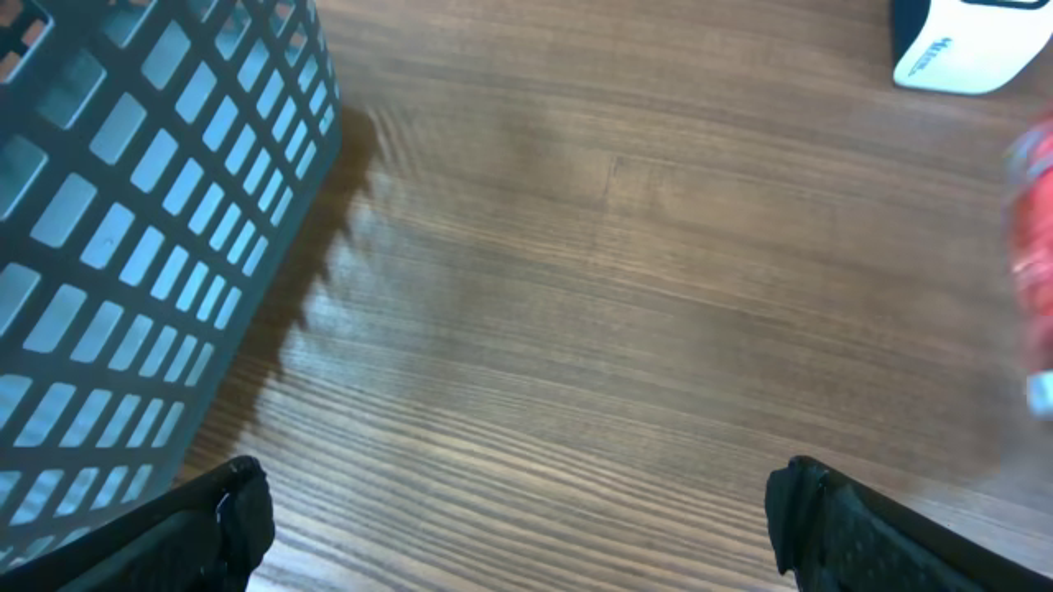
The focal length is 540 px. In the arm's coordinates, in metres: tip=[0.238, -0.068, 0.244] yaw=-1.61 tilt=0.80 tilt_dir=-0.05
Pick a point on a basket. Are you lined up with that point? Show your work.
Basket: at (150, 216)
Going straight down, the gripper lands at: (520, 487)
Error right in the picture ≈ -0.163 m
Error up in the picture ≈ 0.109 m
Picture right, in the arm's axes = (cos(yaw), sin(yaw)) = (cos(-1.61), sin(-1.61)) = (-0.039, -0.999)
Picture up, in the arm's axes = (-sin(yaw), cos(yaw)) = (0.999, -0.039)
Move = error right × picture right + error up × picture up = -0.163 × (-0.039, -0.999) + 0.109 × (0.999, -0.039) = (0.115, 0.159) m
Target = tip + move = (0.238, -0.068) + (0.115, 0.159) = (0.353, 0.091) m
Length of the move = √(0.115² + 0.159²) = 0.196 m
Lined up (within 0.02 m)? 0.196 ≥ 0.02, so no
